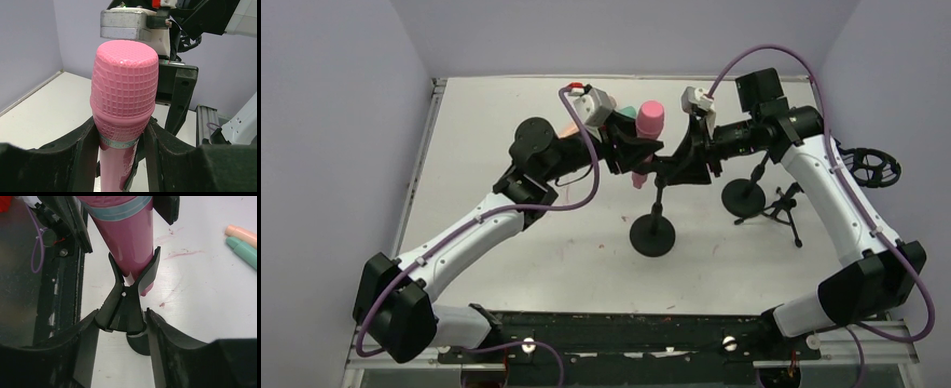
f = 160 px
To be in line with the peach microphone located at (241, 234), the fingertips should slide 30 cm to the right.
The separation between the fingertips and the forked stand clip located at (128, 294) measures 3 cm.
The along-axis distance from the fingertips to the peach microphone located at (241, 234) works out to 30 cm.
